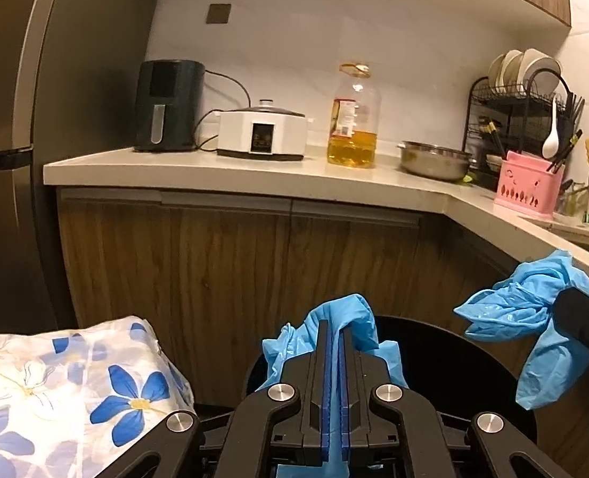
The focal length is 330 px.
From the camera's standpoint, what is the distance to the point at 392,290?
0.754m

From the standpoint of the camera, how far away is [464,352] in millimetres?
267

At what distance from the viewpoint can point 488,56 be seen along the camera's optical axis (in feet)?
3.409

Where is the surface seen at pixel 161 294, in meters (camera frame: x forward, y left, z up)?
(0.744, 0.331, -0.133)

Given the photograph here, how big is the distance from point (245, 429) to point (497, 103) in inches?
52.86

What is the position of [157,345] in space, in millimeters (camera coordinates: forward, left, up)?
(369, 176, -131)

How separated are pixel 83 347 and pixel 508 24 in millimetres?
1631

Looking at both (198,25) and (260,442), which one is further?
(198,25)

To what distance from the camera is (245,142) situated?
85.5 cm

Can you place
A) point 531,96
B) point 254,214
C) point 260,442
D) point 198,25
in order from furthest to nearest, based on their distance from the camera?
1. point 198,25
2. point 531,96
3. point 254,214
4. point 260,442

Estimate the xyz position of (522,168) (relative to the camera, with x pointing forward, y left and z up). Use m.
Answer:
(0.593, -0.512, 0.168)

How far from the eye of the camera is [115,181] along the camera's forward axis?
64.3 centimetres

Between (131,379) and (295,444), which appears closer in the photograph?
(295,444)

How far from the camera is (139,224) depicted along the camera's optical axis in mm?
690

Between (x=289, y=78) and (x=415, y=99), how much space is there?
488 mm

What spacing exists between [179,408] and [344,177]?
53.8 cm

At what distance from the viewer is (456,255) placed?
2.086 ft

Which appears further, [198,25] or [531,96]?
[198,25]

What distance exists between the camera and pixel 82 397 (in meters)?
0.246

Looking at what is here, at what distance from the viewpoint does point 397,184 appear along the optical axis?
27.10 inches

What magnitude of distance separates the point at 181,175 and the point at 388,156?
820 mm

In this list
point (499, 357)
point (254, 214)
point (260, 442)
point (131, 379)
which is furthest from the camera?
point (254, 214)

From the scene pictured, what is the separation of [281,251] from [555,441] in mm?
634
